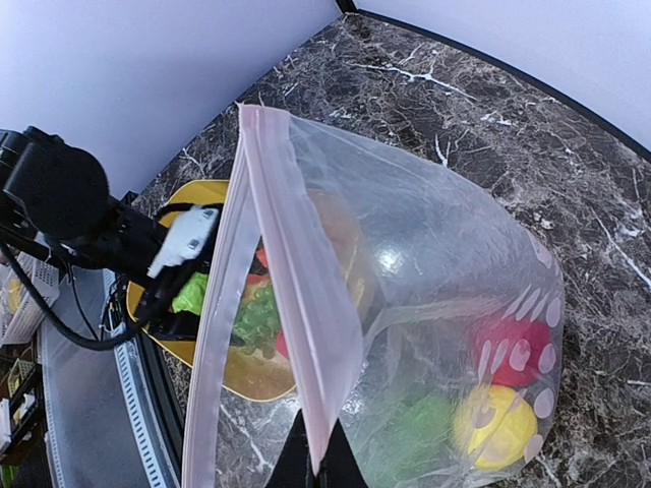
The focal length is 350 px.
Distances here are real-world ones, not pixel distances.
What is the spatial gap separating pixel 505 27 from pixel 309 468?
0.570 m

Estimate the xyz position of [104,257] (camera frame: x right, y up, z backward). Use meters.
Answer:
(-0.164, -0.010, -0.235)

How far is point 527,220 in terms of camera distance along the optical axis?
34.3 centimetres

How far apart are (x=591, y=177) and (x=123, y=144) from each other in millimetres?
880

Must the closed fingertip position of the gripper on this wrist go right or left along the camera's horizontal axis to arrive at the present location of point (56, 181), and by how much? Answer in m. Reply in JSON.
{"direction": "left", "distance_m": 0.155}

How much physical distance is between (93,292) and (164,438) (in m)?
0.430

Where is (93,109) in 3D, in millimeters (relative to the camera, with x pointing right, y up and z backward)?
(-487, 295, -614)

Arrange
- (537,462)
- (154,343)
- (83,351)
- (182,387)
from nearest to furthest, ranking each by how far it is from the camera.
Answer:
(537,462), (182,387), (154,343), (83,351)

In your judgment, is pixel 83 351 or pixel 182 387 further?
pixel 83 351

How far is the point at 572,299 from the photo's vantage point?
0.287 meters

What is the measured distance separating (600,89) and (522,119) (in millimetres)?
125

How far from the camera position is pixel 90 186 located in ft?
0.583

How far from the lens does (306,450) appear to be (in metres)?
0.069

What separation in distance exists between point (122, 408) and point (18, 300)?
611 millimetres

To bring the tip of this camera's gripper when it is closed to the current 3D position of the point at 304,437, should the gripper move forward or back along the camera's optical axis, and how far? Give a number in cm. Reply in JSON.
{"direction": "back", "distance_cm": 1.9}

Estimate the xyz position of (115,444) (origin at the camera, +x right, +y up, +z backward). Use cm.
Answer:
(-35.9, -35.8, -48.1)

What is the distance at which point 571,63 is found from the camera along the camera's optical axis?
0.335m

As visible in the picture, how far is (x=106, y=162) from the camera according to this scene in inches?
28.01

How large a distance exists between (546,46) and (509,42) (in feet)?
0.238

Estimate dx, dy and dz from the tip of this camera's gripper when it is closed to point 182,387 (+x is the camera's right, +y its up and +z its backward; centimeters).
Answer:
(-20.0, -16.2, -37.2)

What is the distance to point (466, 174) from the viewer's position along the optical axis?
402 millimetres

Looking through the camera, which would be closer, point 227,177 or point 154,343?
point 154,343

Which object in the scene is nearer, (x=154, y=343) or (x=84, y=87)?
(x=154, y=343)

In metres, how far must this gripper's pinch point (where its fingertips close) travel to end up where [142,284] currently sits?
0.223

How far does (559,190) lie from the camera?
334 mm

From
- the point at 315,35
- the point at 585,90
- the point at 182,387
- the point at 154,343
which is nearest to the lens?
the point at 585,90

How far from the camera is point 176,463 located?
0.413 meters
